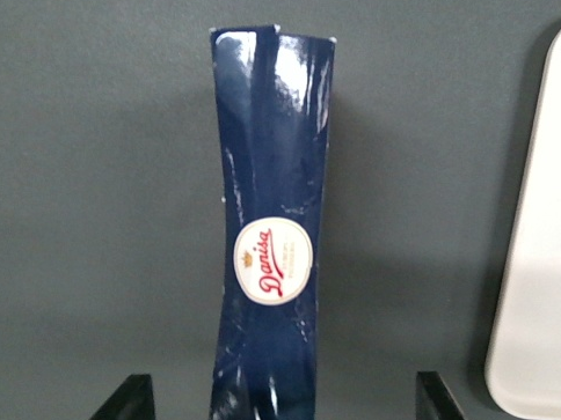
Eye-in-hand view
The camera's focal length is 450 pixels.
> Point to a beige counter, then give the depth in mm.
beige counter not visible
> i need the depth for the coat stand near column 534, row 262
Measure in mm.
coat stand not visible
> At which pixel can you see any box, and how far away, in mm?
column 272, row 236, 148 mm
